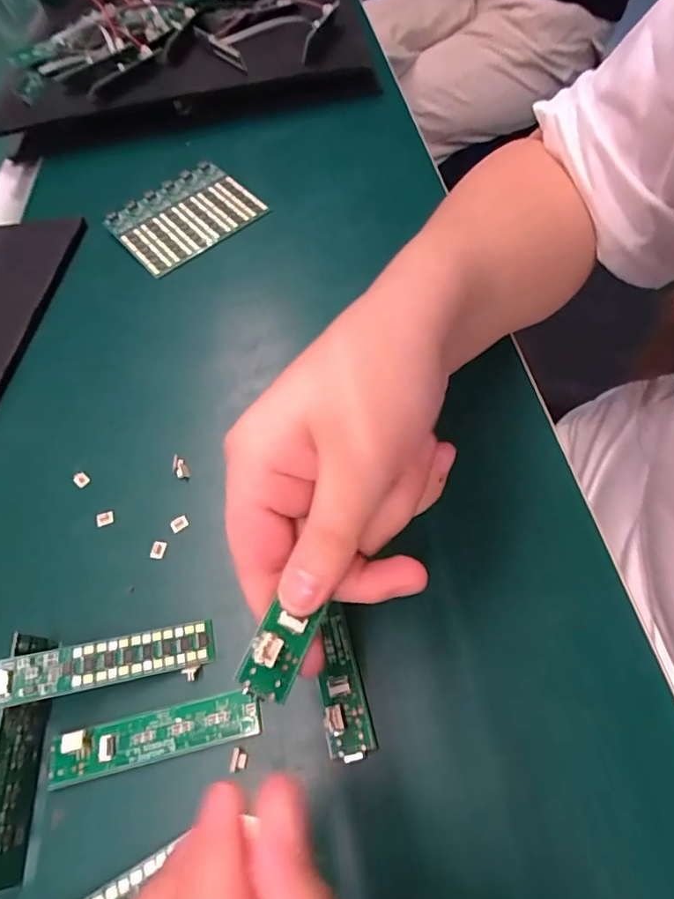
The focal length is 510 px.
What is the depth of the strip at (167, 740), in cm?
20.1
